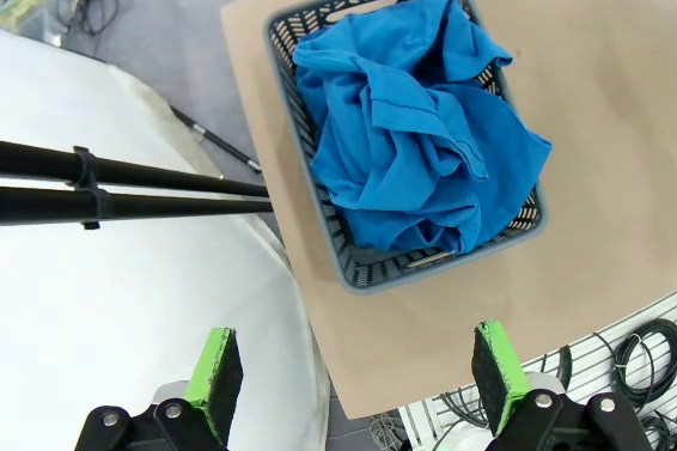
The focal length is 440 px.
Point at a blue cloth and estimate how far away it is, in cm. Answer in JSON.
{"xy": [426, 162], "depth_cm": 38.2}
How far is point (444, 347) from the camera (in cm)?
55.1
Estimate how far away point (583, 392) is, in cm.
70.6
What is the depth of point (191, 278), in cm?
80.8
